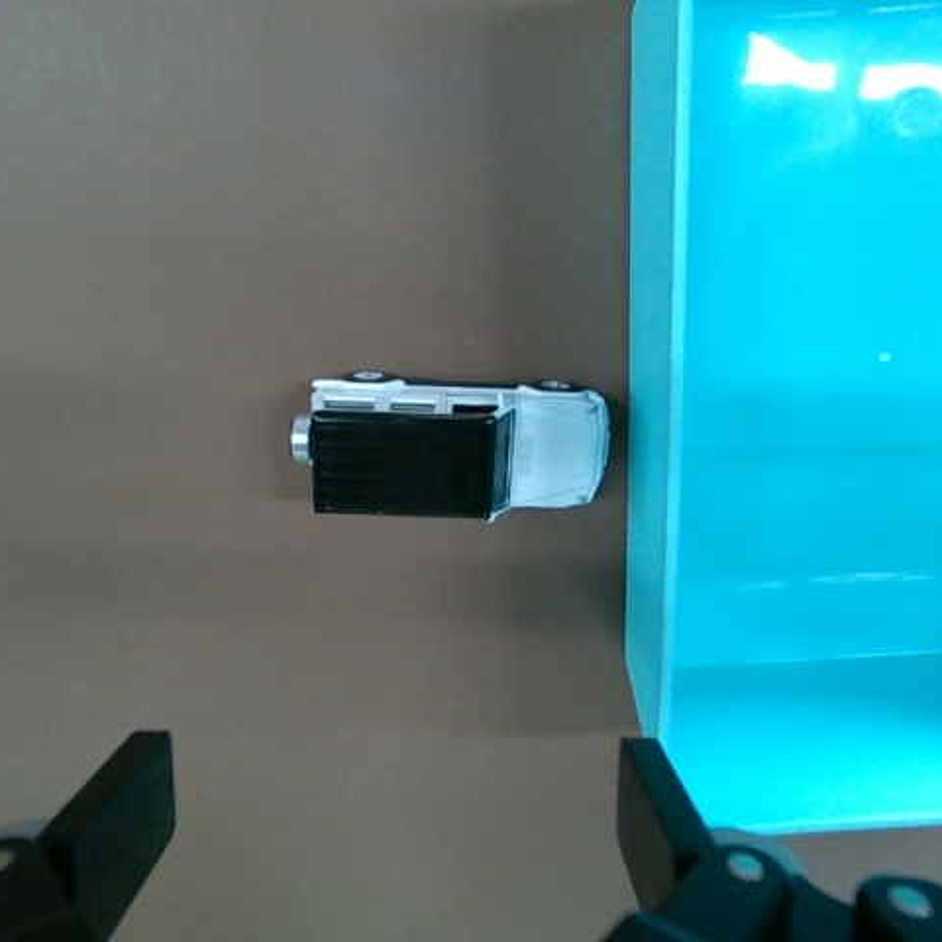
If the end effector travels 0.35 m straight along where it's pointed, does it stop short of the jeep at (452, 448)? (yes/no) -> no
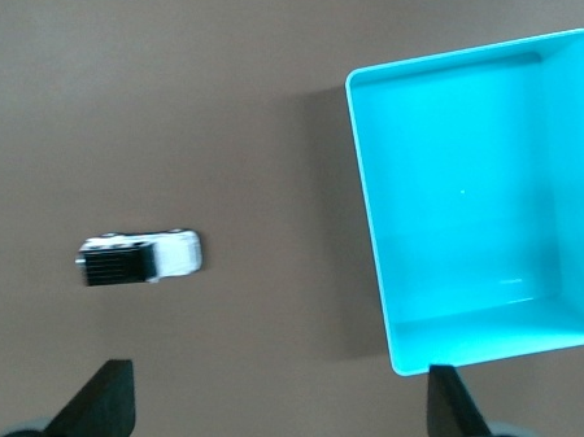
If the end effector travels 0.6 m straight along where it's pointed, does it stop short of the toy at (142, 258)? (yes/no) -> no
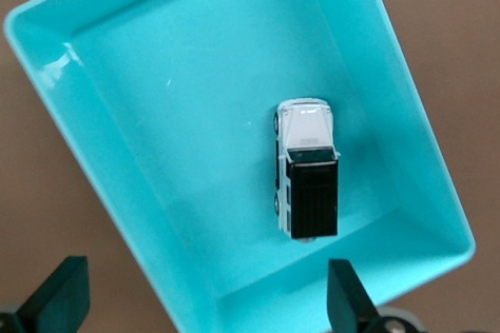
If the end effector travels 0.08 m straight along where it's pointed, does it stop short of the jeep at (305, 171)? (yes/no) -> yes
